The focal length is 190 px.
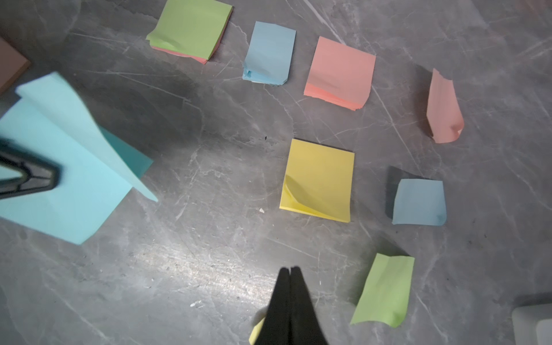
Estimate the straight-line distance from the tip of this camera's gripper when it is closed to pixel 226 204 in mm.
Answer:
140

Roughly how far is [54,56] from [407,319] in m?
0.489

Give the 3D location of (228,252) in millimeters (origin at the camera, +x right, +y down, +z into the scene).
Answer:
(-61, 87, 214)

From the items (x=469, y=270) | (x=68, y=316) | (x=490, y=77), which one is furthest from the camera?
(x=490, y=77)

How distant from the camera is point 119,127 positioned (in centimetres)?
21.8

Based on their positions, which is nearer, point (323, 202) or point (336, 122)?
point (323, 202)

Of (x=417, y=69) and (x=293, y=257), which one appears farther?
(x=417, y=69)

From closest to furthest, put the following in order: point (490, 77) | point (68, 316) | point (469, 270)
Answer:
point (68, 316) → point (469, 270) → point (490, 77)

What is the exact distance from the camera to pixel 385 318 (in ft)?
0.713

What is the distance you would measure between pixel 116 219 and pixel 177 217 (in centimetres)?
6.4

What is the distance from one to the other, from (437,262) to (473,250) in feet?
0.163

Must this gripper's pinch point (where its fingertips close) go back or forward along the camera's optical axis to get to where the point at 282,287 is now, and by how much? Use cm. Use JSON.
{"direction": "back", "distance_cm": 1.7}

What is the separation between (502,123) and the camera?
25.2cm

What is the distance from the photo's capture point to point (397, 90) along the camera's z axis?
0.246 meters

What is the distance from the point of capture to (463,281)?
0.229 meters

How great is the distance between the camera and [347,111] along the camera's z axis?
23.9 cm

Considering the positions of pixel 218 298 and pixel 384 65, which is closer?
pixel 218 298

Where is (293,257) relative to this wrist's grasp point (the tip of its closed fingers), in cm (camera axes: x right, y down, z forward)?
(1.0, 4.3, 12.3)

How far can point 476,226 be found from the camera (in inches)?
9.32

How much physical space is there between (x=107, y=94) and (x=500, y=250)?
19.60 inches

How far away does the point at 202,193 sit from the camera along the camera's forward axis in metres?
0.217

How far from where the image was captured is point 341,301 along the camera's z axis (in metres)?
0.218

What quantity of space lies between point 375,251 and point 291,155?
0.142 meters

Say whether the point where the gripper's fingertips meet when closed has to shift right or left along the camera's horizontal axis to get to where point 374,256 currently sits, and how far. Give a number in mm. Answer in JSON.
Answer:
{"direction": "right", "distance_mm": 103}

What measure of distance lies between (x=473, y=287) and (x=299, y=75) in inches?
12.43

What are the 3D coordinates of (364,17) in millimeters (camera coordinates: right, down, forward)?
(104, -183, 253)

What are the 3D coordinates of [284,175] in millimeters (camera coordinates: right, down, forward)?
(0, 8, 214)
